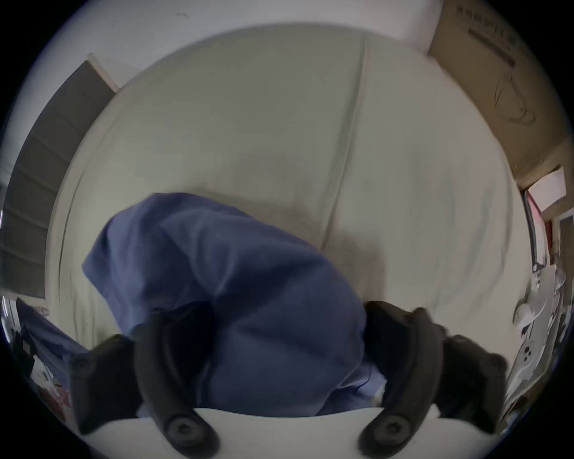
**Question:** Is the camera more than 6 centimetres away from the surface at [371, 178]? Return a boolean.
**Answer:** true

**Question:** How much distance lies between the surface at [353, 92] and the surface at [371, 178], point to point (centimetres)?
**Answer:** 9.3 centimetres

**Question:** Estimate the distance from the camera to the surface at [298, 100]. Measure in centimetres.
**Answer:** 11.0 centimetres

